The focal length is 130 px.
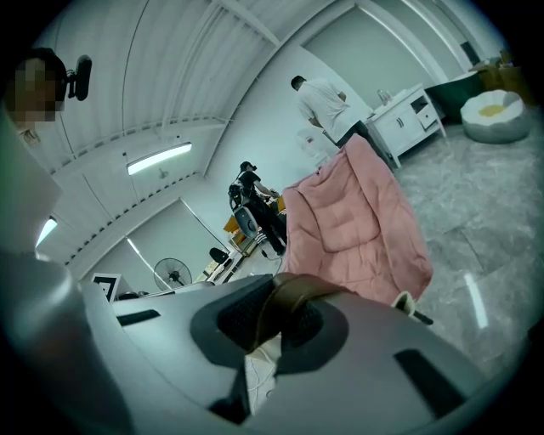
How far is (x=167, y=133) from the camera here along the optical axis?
4.780 feet

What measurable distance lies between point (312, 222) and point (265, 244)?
2.41 meters

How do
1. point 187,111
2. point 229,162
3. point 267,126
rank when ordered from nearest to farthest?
point 187,111, point 267,126, point 229,162

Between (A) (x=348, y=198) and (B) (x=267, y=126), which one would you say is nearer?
(A) (x=348, y=198)

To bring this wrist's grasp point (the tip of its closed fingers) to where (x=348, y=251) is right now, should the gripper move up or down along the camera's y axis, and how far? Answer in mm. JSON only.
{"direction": "down", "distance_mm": 145}

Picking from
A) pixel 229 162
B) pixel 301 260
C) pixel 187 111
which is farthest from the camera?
pixel 229 162

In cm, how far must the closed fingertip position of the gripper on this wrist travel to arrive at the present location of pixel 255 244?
347.8

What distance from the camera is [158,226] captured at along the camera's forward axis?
2.66 meters

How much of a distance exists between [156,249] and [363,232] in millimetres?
3911

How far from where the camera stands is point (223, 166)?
314.1cm

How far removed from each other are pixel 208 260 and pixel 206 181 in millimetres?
2376

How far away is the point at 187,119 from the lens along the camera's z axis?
66.83 inches

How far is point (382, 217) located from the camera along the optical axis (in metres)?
0.42

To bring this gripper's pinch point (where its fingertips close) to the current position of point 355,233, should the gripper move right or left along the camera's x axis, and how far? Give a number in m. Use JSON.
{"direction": "right", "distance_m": 0.452}

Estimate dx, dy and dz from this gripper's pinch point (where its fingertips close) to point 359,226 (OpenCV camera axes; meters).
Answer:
(0.464, 0.004, 0.495)

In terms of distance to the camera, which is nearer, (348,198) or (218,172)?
(348,198)

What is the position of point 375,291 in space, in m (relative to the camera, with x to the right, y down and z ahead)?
(0.373, 0.279, 0.355)

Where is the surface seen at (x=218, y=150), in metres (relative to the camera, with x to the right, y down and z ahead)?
(-1.382, -1.657, 2.942)

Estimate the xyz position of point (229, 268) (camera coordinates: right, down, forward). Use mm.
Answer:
(-798, 954, 2174)

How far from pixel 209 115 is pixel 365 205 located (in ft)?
9.81

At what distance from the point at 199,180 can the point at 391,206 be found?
4.30 metres

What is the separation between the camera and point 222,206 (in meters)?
3.75

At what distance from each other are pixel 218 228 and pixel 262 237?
53.66 inches

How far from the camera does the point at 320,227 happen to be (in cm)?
77.3

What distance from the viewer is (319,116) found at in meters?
1.15

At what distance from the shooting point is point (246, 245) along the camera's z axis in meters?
3.38
